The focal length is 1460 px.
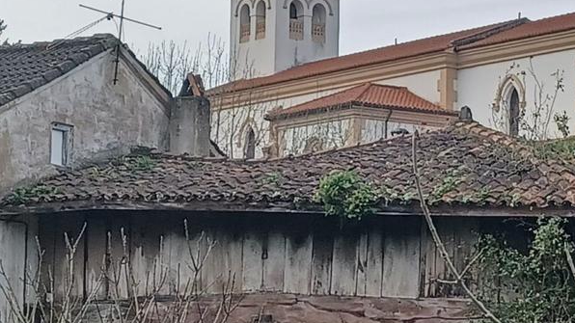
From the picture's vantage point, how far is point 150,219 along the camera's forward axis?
19399mm

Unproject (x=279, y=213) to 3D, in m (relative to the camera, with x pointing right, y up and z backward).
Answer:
(-0.10, -0.67, -18.68)

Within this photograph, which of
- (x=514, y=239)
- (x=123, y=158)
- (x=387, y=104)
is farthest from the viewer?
(x=387, y=104)

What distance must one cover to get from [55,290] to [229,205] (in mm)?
2998

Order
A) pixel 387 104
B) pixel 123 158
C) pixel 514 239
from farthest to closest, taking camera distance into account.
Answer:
pixel 387 104
pixel 123 158
pixel 514 239

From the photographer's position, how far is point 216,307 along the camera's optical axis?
1875 centimetres

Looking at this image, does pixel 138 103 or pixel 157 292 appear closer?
pixel 157 292

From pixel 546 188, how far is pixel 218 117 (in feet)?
80.4

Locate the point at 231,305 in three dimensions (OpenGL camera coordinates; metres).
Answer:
(-0.71, -1.80, -18.31)

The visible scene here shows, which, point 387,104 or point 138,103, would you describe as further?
point 387,104

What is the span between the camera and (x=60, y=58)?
2176cm

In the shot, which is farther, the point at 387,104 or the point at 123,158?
the point at 387,104

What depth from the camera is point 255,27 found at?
71.1 m

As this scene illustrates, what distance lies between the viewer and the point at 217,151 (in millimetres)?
26080

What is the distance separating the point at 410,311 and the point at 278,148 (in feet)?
109

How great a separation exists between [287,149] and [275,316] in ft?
111

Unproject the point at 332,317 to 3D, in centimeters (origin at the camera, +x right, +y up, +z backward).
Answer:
(56, -196, -1827)

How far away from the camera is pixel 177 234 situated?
758 inches

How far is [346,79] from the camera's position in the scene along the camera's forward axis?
57137mm

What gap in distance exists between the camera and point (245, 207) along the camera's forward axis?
1843 centimetres

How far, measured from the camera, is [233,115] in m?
46.1

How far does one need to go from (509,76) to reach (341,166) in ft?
104

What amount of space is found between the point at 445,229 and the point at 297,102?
4076cm
